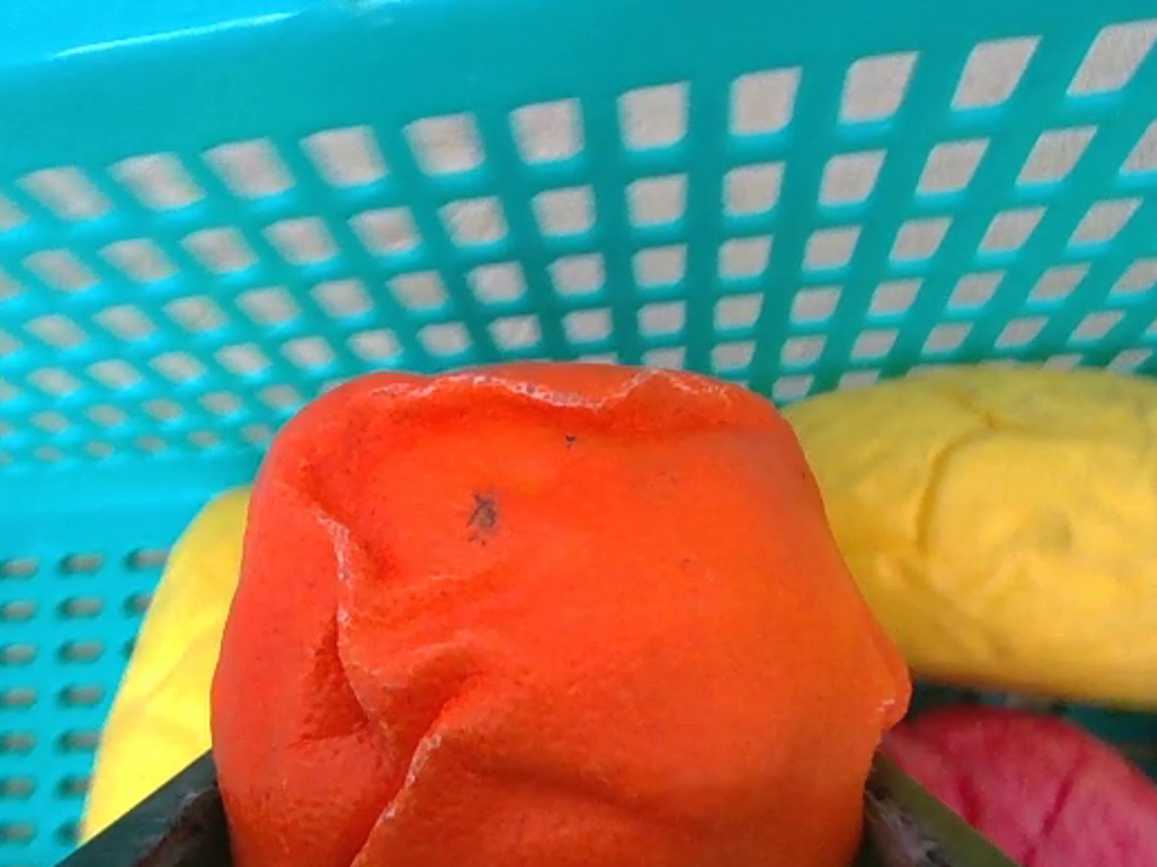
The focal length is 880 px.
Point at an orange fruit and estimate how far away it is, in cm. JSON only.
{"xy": [540, 692], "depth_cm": 6.8}
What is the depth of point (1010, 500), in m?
0.114
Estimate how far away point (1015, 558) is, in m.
0.113
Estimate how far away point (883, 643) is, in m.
0.084
